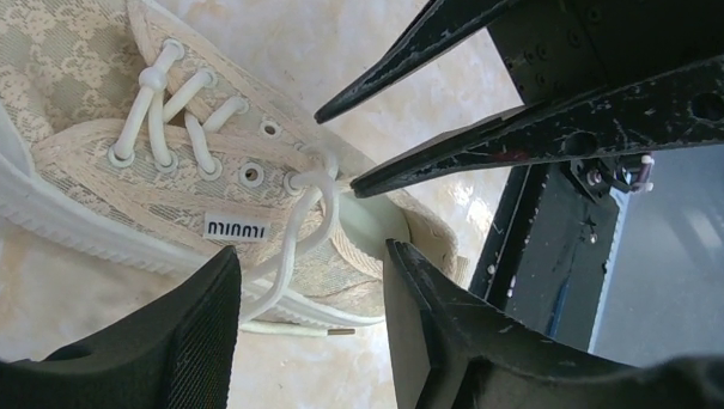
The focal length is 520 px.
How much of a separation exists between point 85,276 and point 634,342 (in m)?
0.501

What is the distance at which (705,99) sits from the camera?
128 millimetres

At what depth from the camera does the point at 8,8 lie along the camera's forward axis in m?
0.156

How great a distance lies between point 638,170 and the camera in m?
0.553

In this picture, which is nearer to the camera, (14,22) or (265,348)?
(14,22)

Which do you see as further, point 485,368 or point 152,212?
point 152,212

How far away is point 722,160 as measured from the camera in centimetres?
73.7

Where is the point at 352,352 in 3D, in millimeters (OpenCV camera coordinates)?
(-6, 86, 304)

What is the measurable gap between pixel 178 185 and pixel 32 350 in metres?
0.092

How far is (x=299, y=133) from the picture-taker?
21.1 centimetres

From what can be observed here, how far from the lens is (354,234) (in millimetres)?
215

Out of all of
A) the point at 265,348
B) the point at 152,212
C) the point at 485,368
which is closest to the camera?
the point at 485,368

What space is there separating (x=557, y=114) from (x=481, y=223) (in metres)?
0.244

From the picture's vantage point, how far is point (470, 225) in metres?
0.383

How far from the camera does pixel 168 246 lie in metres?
0.191

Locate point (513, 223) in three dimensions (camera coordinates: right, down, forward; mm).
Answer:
(121, 15, 428)

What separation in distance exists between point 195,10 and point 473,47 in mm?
226

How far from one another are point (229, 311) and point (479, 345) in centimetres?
5.0

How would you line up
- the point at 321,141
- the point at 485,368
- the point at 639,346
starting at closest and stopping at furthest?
the point at 485,368 → the point at 321,141 → the point at 639,346

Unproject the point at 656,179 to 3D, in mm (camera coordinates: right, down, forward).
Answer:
(321, -28, 592)

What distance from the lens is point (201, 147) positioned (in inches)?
7.16

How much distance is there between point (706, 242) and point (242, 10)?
0.653 meters

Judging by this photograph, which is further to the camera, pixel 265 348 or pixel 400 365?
pixel 265 348
